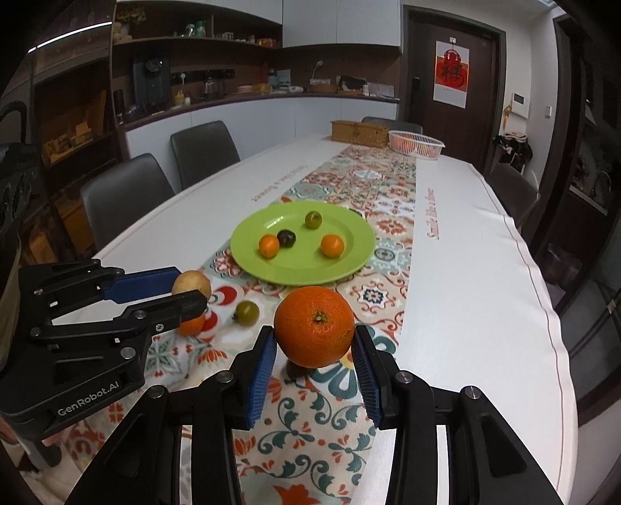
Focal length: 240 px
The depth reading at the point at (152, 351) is 219mm.
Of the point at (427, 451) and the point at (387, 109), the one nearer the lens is the point at (427, 451).
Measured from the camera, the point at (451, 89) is 1497mm away.
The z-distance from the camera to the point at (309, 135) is 1139mm.
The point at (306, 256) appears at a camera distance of 341mm.
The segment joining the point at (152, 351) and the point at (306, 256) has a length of 242mm.
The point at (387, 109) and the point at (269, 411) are 2063mm apart.
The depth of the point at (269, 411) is 184mm.
